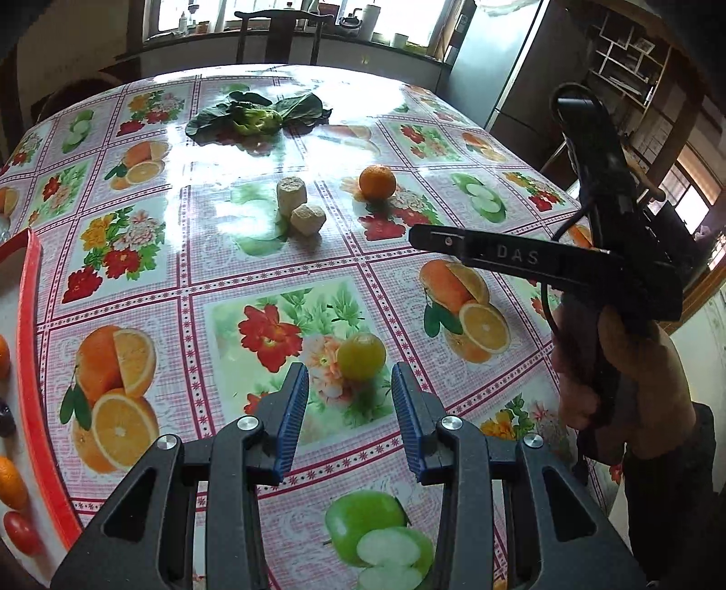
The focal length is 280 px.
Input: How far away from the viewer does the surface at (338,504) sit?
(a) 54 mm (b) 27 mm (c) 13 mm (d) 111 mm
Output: (d) 111 mm
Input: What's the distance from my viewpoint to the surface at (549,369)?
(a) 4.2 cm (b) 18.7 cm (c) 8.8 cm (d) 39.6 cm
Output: (b) 18.7 cm
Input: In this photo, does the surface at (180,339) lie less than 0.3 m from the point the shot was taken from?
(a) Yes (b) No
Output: (a) Yes
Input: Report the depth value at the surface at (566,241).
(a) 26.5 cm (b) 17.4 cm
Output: (a) 26.5 cm
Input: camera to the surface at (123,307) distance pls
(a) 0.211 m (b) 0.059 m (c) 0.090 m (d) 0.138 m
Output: (d) 0.138 m
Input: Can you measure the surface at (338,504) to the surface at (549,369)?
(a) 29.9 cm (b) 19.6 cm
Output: (b) 19.6 cm
